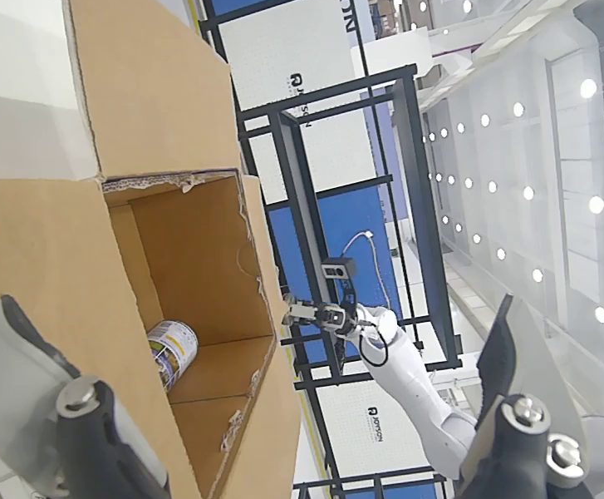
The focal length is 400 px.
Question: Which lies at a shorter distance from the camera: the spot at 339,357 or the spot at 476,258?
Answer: The spot at 339,357.

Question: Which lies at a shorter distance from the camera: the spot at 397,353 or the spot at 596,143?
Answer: The spot at 397,353.

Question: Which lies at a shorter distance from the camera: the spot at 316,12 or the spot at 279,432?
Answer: The spot at 279,432.

